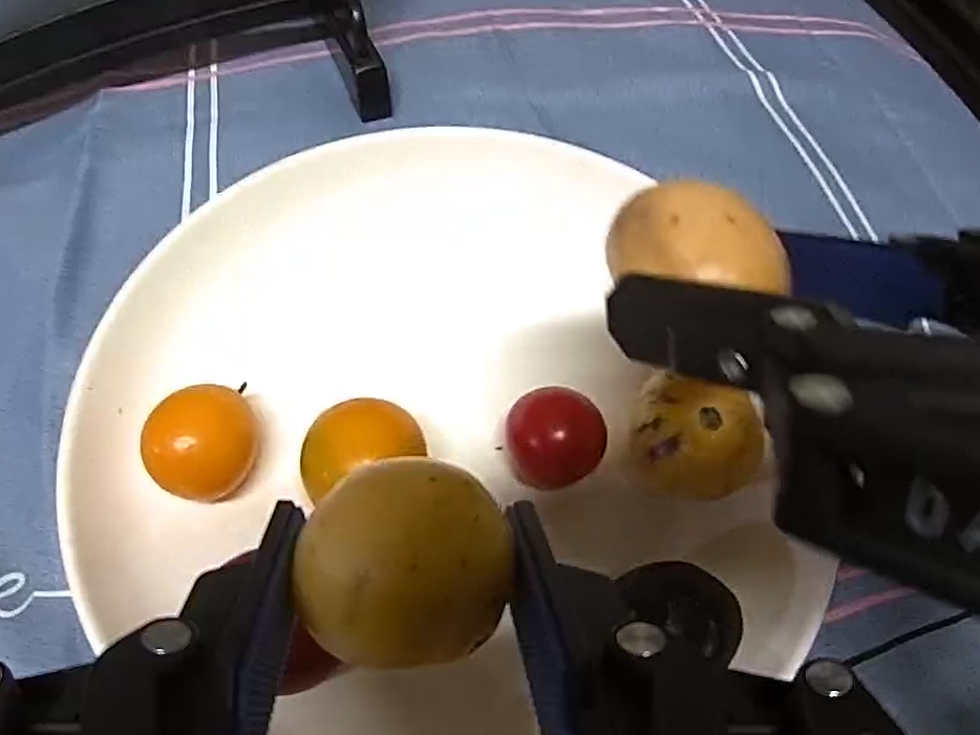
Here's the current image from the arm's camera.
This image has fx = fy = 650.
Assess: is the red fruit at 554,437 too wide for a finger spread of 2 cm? yes
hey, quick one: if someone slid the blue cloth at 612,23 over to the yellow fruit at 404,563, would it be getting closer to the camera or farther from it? closer
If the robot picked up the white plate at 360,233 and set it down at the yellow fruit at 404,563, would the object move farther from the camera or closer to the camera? closer
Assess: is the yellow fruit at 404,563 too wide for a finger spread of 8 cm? no
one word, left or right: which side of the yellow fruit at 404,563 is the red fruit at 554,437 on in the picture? right
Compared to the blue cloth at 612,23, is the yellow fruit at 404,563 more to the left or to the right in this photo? left
